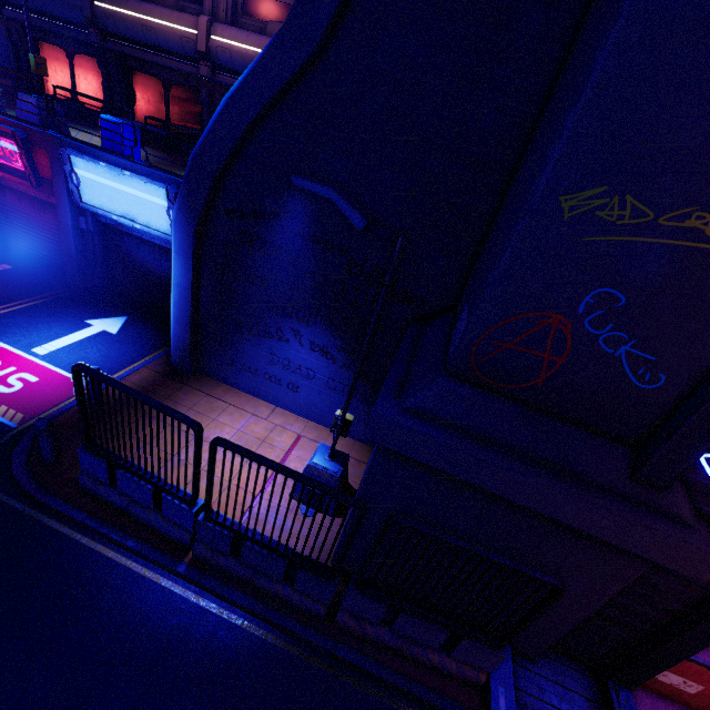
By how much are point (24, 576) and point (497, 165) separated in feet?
33.5

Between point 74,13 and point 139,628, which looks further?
point 74,13

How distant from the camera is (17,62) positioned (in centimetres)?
1611

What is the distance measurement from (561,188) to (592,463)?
10.9ft

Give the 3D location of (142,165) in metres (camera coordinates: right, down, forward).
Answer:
(-5.97, -5.32, 9.98)

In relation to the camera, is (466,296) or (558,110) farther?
(466,296)

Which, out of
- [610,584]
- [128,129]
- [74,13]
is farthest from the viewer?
[74,13]

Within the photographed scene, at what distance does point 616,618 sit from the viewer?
5746 millimetres

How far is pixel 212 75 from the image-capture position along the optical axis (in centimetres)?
1341

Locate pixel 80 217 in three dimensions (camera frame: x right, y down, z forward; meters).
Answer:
(-8.96, -4.47, 11.59)

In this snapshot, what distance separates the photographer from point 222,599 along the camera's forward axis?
596 cm

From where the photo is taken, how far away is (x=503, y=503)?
496 centimetres

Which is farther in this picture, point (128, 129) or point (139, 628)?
point (128, 129)

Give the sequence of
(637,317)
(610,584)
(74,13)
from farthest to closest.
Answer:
(74,13)
(610,584)
(637,317)

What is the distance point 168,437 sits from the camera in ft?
26.9

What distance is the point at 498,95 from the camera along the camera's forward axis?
5.74m

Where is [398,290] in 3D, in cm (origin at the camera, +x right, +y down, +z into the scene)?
(94, -139, 759)

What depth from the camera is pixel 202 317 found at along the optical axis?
947 cm

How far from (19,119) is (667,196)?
52.0ft

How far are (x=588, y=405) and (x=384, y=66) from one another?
6.23 m

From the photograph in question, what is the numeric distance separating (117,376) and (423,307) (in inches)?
319

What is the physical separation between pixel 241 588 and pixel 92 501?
3224 mm

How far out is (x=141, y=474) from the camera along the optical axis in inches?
240
